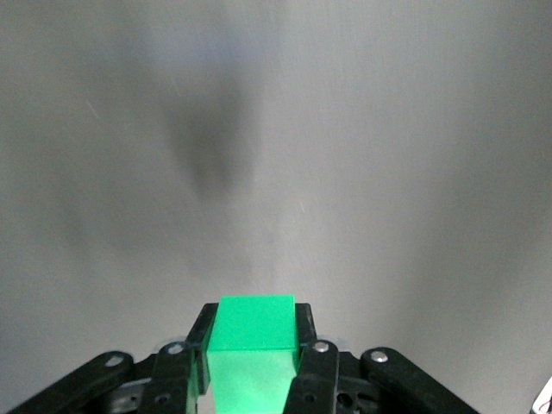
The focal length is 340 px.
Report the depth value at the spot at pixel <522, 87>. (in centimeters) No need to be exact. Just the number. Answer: 21
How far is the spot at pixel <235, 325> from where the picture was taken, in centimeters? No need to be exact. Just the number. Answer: 14
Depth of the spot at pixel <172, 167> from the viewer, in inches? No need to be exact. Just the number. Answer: 8
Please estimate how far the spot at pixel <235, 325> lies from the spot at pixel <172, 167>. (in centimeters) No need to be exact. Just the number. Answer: 11
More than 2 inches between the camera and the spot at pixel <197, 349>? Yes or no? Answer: Yes.
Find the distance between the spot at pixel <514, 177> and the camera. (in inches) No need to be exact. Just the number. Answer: 10
